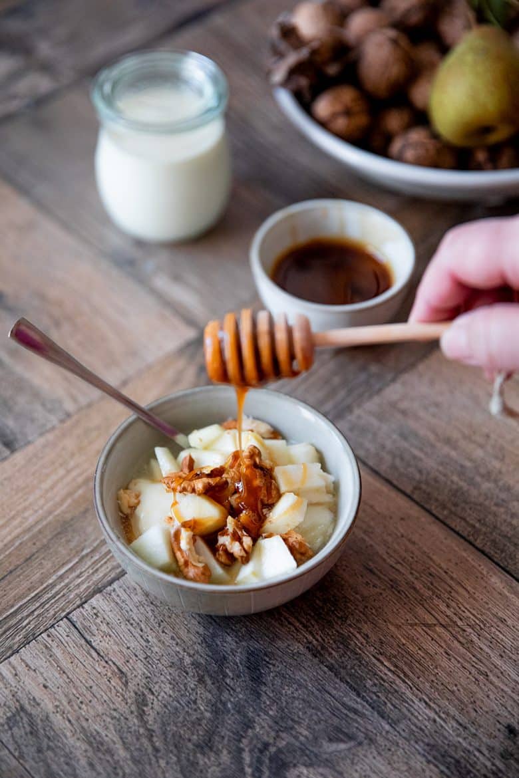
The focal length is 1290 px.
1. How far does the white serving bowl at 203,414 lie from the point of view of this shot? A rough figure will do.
24 inches or so.
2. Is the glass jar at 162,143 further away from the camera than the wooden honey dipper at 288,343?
yes
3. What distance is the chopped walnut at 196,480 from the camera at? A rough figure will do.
Around 22 inches.
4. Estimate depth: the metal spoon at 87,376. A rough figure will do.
It's 23 inches away.
